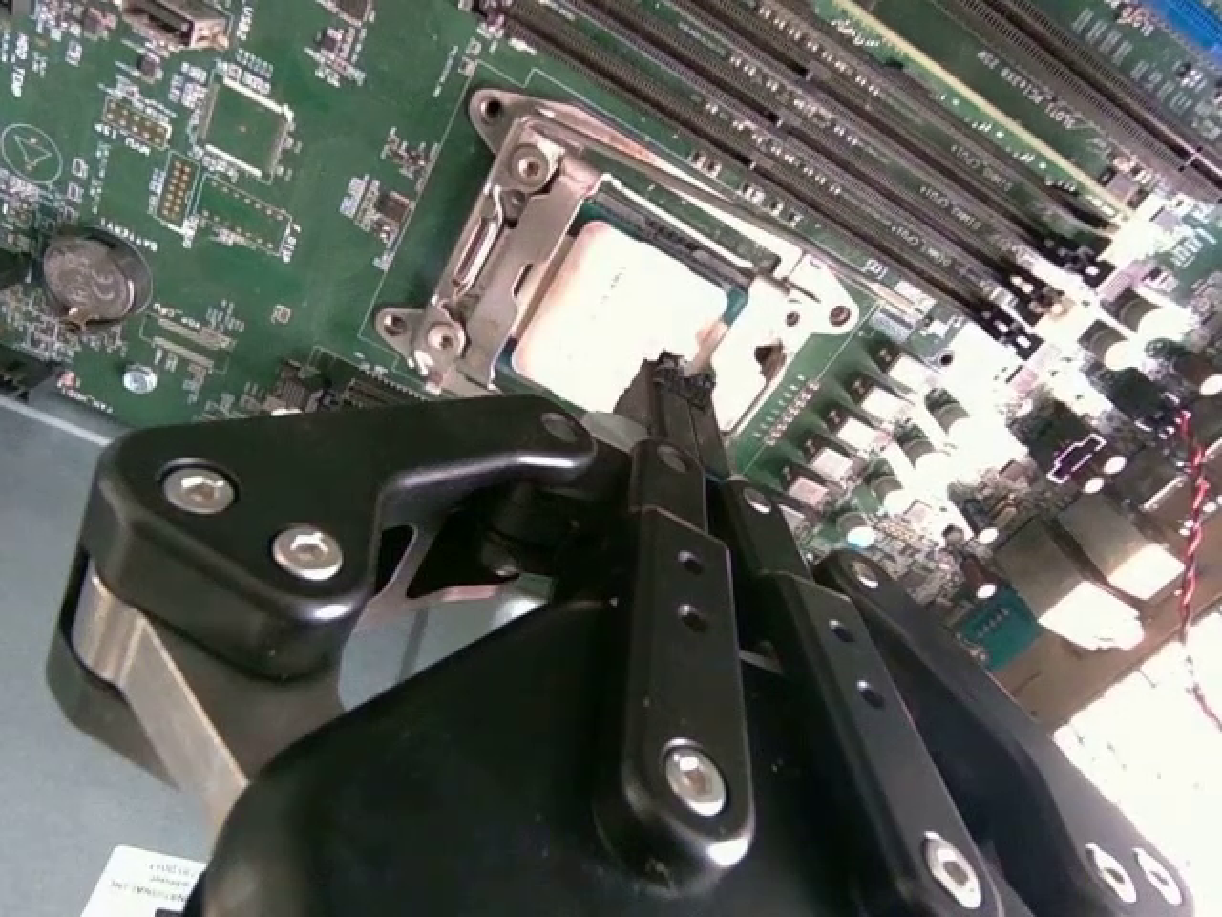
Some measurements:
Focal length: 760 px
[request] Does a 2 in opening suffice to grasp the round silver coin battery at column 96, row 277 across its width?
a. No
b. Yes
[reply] b.
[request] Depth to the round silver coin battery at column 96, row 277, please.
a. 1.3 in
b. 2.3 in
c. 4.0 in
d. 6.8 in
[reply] d.
